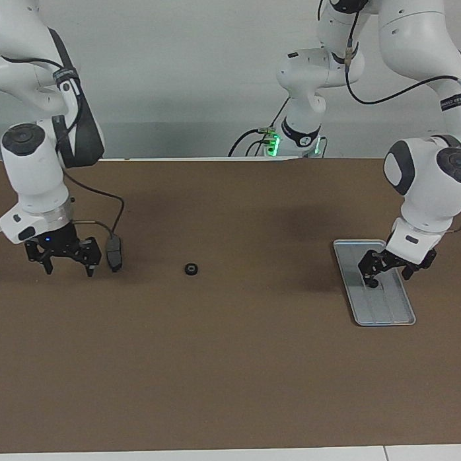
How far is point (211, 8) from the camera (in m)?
1.50
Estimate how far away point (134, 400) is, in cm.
82.8
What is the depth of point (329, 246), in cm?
105.9
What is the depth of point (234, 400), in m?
0.83
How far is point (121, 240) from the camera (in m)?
1.06
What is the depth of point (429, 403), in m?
0.84
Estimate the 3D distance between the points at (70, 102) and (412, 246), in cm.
67.6
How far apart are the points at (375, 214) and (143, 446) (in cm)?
84.6
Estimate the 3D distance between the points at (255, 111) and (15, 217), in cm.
142.8
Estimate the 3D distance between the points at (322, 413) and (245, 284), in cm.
32.4
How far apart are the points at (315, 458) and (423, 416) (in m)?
0.25
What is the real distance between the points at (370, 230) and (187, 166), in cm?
54.7
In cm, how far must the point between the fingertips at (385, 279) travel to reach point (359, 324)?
12.0
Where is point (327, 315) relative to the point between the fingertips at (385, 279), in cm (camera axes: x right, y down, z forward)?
-12.1, 8.8, 3.1
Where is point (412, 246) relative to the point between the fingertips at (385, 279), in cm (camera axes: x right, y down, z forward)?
-4.3, -7.7, -18.4
